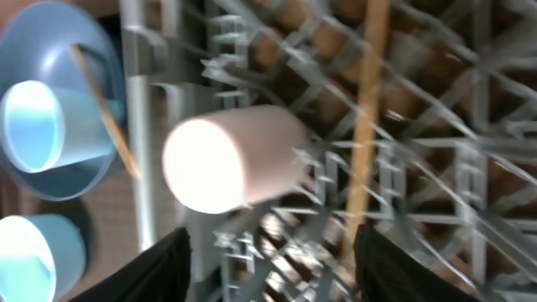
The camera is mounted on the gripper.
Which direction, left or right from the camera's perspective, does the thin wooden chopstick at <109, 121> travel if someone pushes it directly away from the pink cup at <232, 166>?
left
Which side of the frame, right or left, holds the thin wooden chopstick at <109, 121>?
left
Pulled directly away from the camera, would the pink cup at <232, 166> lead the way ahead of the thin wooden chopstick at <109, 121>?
no
